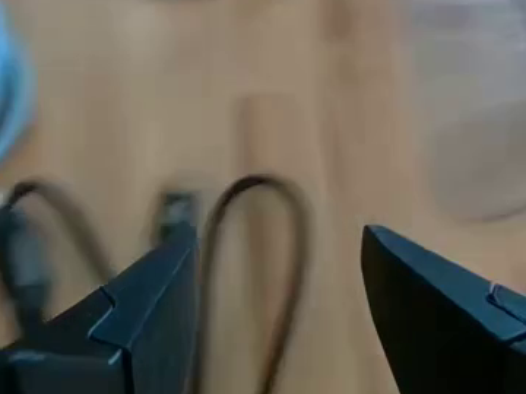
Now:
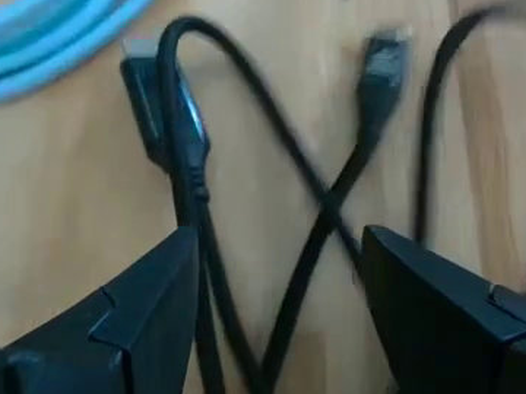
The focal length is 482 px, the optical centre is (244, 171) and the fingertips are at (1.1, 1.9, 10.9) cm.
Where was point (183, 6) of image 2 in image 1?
[30, 164]
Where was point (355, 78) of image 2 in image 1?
[156, 228]
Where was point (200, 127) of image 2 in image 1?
[40, 270]
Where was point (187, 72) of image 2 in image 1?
[33, 222]
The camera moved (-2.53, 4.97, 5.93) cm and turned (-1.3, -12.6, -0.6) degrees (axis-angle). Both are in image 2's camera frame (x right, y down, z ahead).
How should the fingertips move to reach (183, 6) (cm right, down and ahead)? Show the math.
Match in image 1: (30, 164)
Lens distortion: small
Without the rotation = (30, 164) rotated by (1.3, 12.6, 0.6) degrees = (147, 152)
Shift in y = 152 − 6 = 146 px
Pixels from centre = 152 − 171 = -19 px
Depth = (focal length × move down − pixels from centre × move ahead) / shift = (482 × 4.97 − (-19) × 5.93) / 146 = (2395.54 − (-112.67)) / 146 = 2508.21 / 146 = 17.2 cm
Right of the camera = (x − centre x) × depth / focal length = (183 − 244) × 17.2 / 482 = -2.2 cm
Down from the camera = (y − centre y) × depth / focal length = (6 − 171) × 17.2 / 482 = -5.9 cm
Offset = (right, down, depth) − fingertips = (-2.2, -5.9, 17.2) − (1.1, 1.9, 10.9) = (-3.3, -7.8, 6.3) cm
Between the fingers? no
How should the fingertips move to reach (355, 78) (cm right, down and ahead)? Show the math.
Match in image 1: (156, 228)
Lens distortion: small
Without the rotation = (156, 228) rotated by (1.3, 12.6, 0.6) degrees = (263, 216)
Shift in y = 216 − 78 = 138 px
Pixels from centre = 216 − 171 = 45 px
Depth = (focal length × move down − pixels from centre × move ahead) / shift = (482 × 4.97 − 45 × 5.93) / 138 = (2395.54 − 266.85) / 138 = 2128.69 / 138 = 15.4 cm
Right of the camera = (x − centre x) × depth / focal length = (355 − 244) × 15.4 / 482 = 3.5 cm
Down from the camera = (y − centre y) × depth / focal length = (78 − 171) × 15.4 / 482 = -3.0 cm
Offset = (right, down, depth) − fingertips = (3.5, -3.0, 15.4) − (1.1, 1.9, 10.9) = (2.4, -4.9, 4.5) cm
Between the fingers? no
